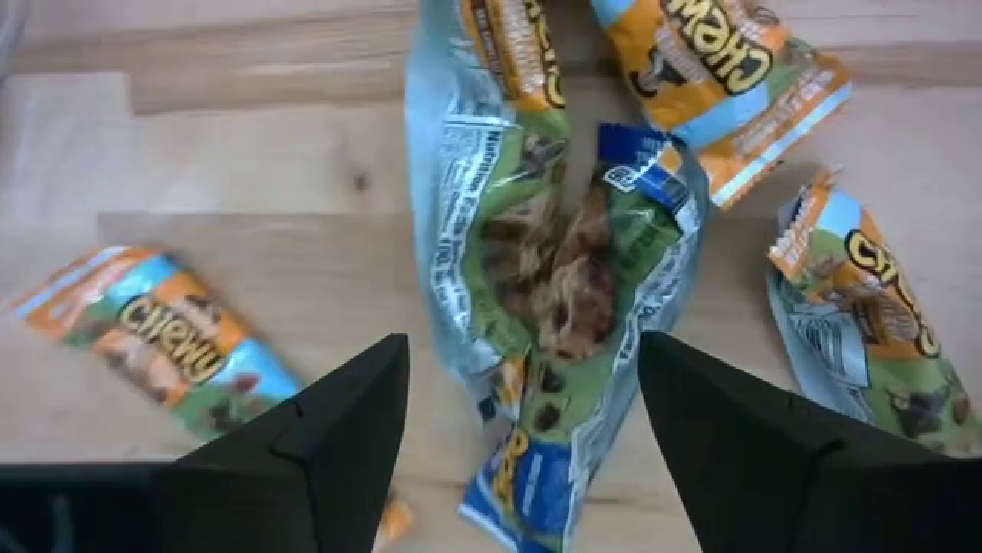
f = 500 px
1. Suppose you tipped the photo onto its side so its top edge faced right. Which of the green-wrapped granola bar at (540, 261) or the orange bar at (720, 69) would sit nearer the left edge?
the green-wrapped granola bar
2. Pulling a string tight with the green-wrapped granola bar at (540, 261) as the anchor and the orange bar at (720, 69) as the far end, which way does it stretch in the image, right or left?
right
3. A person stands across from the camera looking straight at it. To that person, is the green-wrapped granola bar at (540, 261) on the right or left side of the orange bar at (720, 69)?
right
